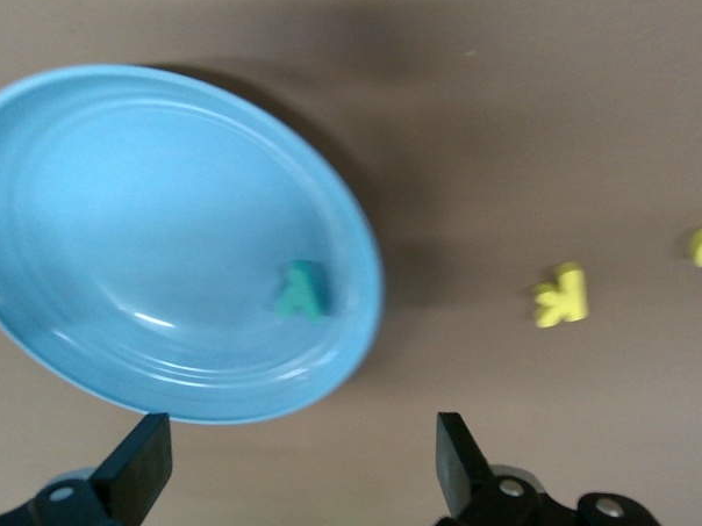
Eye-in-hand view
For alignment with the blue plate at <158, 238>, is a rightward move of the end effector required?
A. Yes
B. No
B
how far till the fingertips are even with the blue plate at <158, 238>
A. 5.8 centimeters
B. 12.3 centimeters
A
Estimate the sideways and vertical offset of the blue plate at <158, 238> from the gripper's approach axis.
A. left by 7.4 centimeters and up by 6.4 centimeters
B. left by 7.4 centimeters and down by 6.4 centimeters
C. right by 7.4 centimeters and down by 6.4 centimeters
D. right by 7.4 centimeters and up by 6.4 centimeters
A
